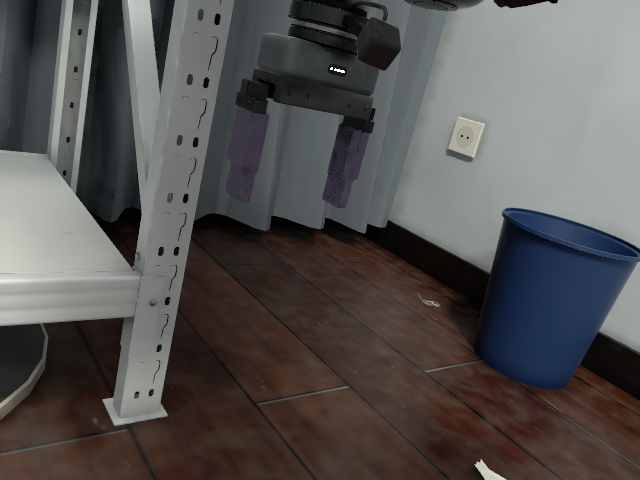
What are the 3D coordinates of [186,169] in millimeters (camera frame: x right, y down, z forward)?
(-138, -73, 575)

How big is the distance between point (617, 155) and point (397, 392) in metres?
0.65

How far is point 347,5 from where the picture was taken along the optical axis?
0.43m

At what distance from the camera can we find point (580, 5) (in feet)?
3.77

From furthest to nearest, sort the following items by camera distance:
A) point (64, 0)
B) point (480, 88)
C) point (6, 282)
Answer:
point (480, 88) > point (64, 0) > point (6, 282)

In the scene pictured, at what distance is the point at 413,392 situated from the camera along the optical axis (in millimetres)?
868

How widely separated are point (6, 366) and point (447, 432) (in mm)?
578

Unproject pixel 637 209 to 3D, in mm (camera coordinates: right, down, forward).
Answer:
(601, -58, 1057)

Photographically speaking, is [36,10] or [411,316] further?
[411,316]

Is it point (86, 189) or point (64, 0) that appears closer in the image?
point (64, 0)

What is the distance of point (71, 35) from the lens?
0.92 m

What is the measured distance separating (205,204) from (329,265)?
323 millimetres

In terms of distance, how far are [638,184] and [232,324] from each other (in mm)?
798

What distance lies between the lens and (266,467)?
0.63m

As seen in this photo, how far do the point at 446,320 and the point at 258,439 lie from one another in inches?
24.30

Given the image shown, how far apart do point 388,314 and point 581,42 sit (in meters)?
0.69

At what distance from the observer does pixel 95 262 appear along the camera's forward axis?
0.60 metres

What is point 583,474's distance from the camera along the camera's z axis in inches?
30.33

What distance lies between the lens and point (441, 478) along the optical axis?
689mm

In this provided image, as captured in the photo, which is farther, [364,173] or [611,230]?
[364,173]

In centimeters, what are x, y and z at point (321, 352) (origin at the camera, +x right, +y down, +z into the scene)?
(0.2, 18.5, 91.8)

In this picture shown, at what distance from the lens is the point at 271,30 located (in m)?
1.15

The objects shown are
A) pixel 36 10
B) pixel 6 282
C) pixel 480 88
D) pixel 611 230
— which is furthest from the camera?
pixel 480 88
